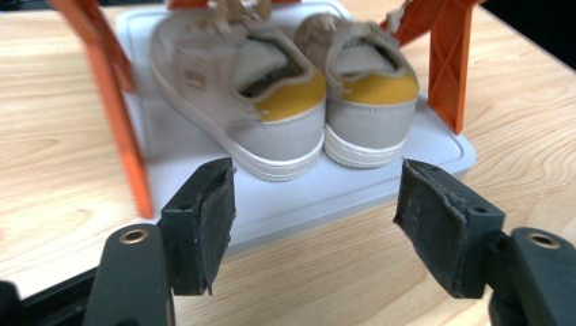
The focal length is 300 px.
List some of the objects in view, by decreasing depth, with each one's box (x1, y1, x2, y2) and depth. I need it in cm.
1. white shoe rack: [115, 1, 475, 254], 19.9 cm
2. grey sneaker: [149, 0, 326, 181], 16.4 cm
3. grey sneaker: [295, 14, 420, 168], 16.3 cm

